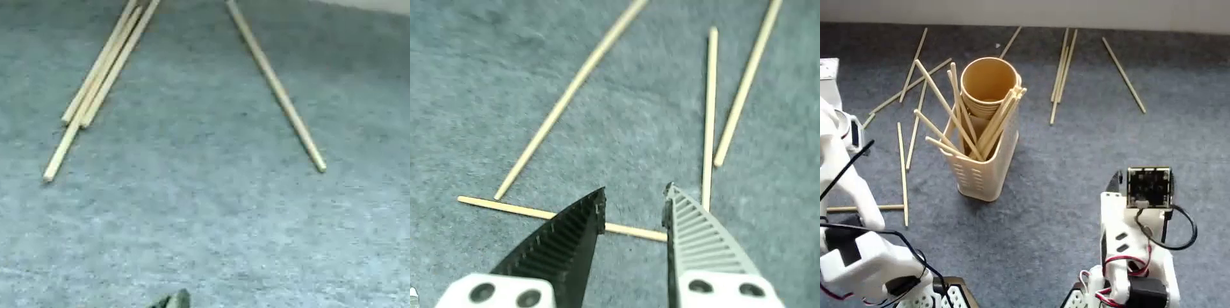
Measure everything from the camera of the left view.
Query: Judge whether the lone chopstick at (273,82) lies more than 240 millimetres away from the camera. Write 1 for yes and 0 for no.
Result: 1
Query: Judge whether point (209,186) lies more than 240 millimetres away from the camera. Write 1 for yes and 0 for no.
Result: 1
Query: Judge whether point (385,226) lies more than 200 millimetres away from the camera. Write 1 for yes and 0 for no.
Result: 1
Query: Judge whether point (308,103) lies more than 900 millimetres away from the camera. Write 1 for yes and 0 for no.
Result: 0
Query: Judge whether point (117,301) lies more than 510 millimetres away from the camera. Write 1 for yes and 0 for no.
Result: 0
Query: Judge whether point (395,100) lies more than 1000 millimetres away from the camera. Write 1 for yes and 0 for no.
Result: 0
